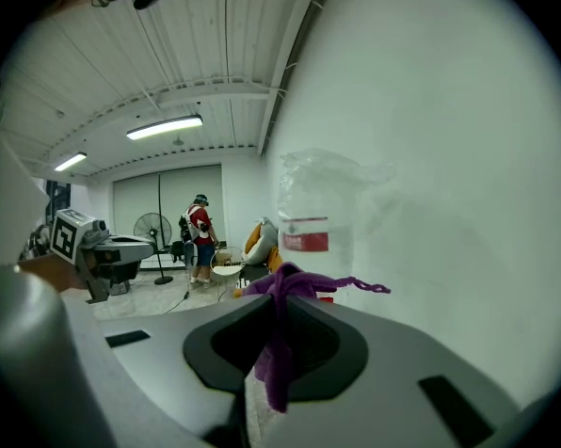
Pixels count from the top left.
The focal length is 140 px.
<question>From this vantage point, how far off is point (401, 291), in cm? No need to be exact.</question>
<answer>38 centimeters.</answer>
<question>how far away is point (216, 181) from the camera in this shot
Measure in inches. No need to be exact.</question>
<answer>136 inches.</answer>
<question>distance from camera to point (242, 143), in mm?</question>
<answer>3159 millimeters.</answer>
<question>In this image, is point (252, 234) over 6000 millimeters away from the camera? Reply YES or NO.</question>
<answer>NO.</answer>
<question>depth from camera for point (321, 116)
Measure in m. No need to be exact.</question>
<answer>0.80 meters.</answer>
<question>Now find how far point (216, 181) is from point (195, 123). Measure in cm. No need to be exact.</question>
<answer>194 centimeters.</answer>
